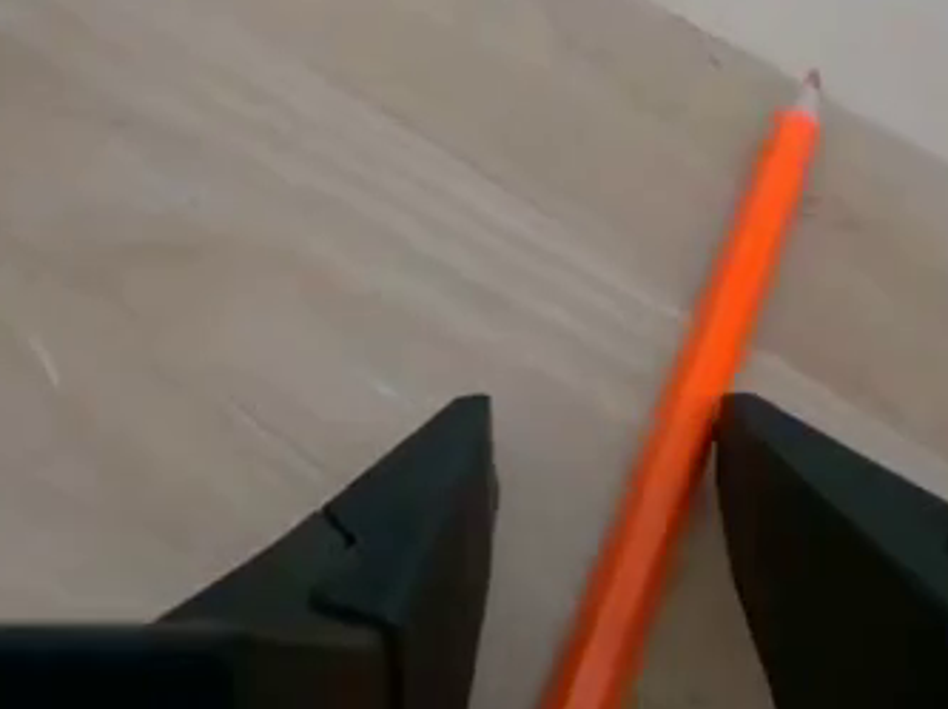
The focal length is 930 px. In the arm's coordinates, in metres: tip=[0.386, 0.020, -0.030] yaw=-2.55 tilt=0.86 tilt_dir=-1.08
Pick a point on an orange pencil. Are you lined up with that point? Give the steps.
Orange pencil: at (693, 374)
Spot straight below the gripper: (601, 434)
Error right in the picture ≈ 0.007 m
Error up in the picture ≈ 0.001 m
Picture right, in the arm's axes = (cos(yaw), sin(yaw)) = (cos(-2.55), sin(-2.55)) = (-0.830, -0.558)
Picture up, in the arm's axes = (-sin(yaw), cos(yaw)) = (0.558, -0.830)
Move = error right × picture right + error up × picture up = 0.007 × (-0.830, -0.558) + 0.001 × (0.558, -0.830) = (-0.005, -0.005) m
New position = tip + move = (0.386, 0.020) + (-0.005, -0.005) = (0.381, 0.015) m
Length of the move = √((-0.005)² + (-0.005)²) = 0.007 m
Lined up (within 0.02 m)? 0.007 < 0.02, so yes
